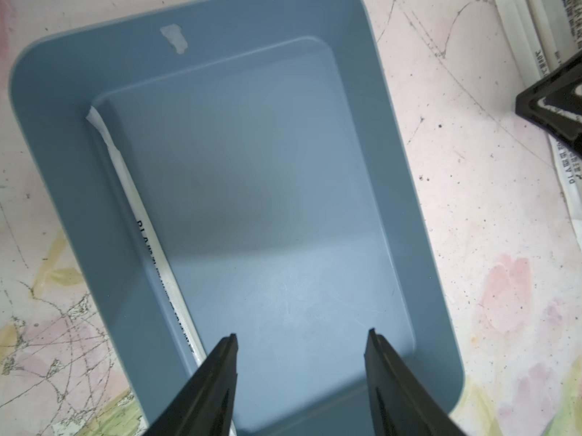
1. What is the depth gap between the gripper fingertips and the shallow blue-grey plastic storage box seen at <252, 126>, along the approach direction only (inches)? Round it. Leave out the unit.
4
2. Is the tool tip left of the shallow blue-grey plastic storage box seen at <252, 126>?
no
